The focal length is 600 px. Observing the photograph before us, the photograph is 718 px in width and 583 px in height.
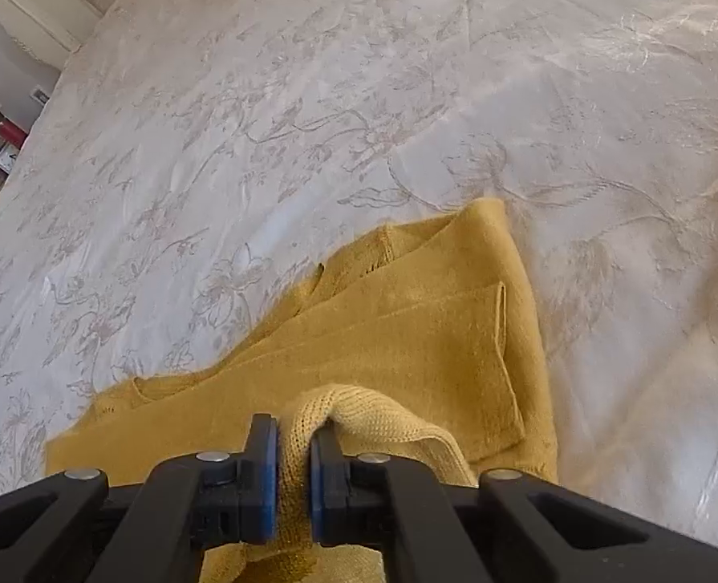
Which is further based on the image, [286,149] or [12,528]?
[286,149]

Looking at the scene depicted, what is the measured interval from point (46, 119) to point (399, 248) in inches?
49.09

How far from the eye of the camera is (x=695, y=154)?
9.64 inches

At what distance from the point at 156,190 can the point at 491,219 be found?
447 mm

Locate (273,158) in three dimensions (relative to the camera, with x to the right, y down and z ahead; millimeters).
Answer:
(-71, -113, 490)

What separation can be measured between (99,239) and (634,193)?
59.5 centimetres

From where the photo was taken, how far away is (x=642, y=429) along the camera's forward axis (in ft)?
0.681

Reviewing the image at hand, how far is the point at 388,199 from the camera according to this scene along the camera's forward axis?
0.369 meters

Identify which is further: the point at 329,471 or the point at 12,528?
the point at 329,471

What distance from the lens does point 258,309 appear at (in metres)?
0.392

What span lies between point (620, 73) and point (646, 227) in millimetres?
105

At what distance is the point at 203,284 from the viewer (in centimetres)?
44.9

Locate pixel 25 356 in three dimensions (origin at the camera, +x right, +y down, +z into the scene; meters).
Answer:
(-0.388, 0.076, 0.614)

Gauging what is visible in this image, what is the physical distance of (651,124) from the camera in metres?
0.269

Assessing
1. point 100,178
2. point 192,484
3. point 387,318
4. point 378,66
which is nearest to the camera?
point 192,484

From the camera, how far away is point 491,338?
0.266 m

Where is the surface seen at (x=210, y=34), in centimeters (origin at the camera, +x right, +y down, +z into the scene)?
(-23.3, -42.1, 88.1)

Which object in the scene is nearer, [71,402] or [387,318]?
[387,318]

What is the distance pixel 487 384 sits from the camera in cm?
25.6

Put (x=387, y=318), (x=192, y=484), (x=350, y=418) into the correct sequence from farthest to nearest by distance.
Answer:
(x=387, y=318)
(x=350, y=418)
(x=192, y=484)

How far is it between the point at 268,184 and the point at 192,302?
11.4cm

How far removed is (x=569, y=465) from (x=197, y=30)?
3.142 ft

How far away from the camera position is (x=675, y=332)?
0.712 ft
